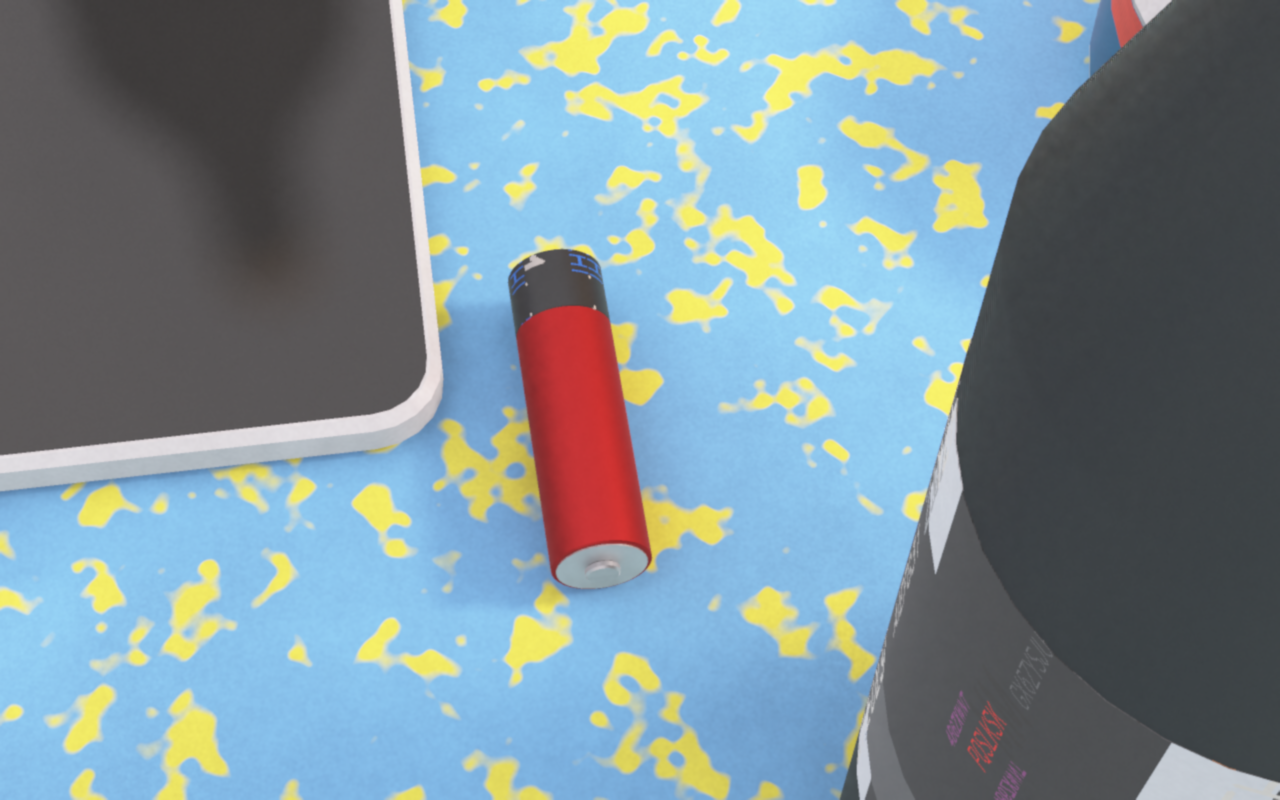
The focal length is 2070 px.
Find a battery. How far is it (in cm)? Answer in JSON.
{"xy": [578, 421], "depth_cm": 29.2}
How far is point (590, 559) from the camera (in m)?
0.285
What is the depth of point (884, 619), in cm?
29.2
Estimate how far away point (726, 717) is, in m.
0.284
